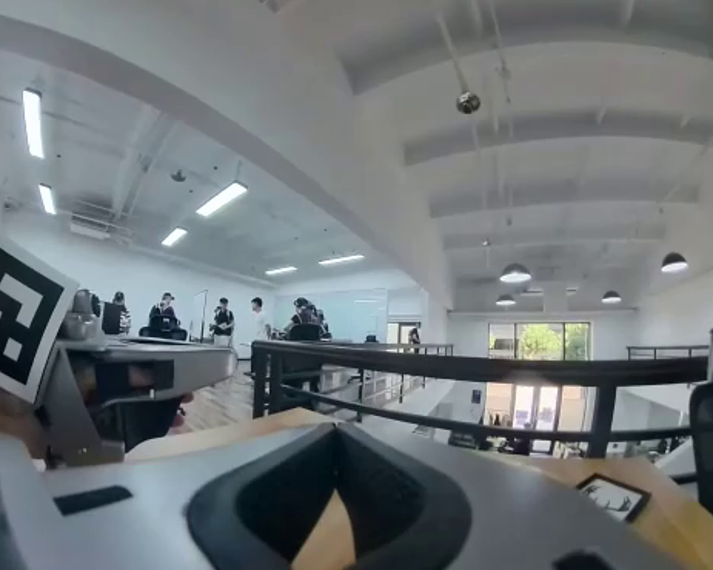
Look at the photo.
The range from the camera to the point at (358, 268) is 5.9 metres.
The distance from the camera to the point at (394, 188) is 3.1 metres.
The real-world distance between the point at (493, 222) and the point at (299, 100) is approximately 4.4 metres.
